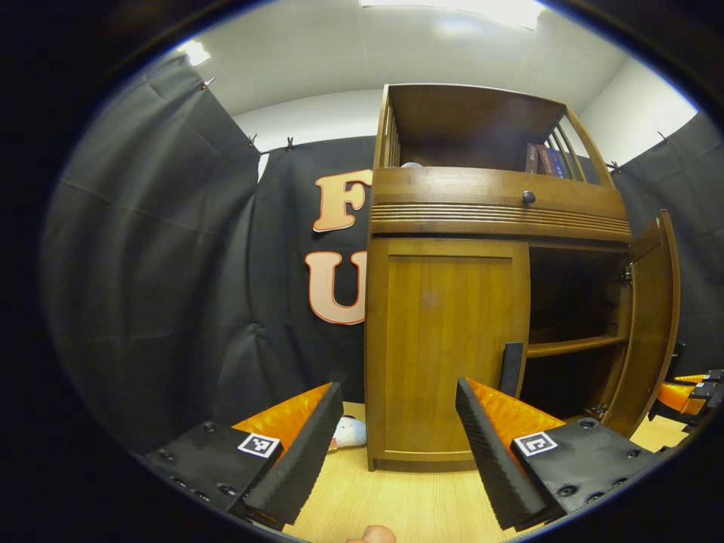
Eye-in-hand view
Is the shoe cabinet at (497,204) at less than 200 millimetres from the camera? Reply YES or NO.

NO.

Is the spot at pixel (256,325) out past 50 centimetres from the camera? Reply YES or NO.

YES.

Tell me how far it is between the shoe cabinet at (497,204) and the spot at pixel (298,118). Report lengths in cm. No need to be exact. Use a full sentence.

The distance of the shoe cabinet at (497,204) from the spot at pixel (298,118) is about 159 centimetres.

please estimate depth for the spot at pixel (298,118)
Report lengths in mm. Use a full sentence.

The range from the camera to the spot at pixel (298,118) is 1309 millimetres.

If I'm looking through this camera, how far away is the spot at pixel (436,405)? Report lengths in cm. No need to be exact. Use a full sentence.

The camera is separated from the spot at pixel (436,405) by 35 centimetres.

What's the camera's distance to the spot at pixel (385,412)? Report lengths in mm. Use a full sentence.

The spot at pixel (385,412) appears at a camera distance of 373 millimetres.

